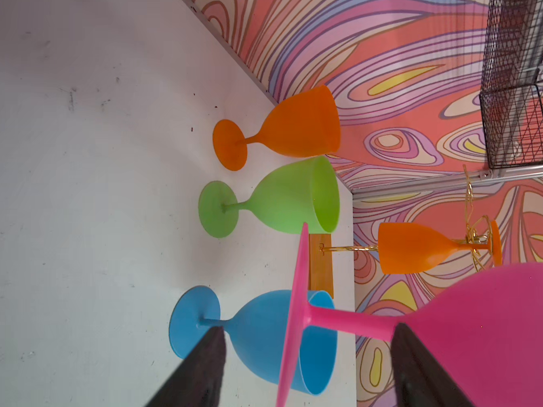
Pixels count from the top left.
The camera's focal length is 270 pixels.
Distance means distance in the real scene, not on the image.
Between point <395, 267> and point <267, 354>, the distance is 27.4 centimetres.
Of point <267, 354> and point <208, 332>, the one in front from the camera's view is point <208, 332>.
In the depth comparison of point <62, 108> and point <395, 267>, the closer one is point <62, 108>.
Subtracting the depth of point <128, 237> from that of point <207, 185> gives 9.1 centimetres.
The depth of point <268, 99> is 54.1 centimetres.
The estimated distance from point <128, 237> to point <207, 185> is 12.0 centimetres.
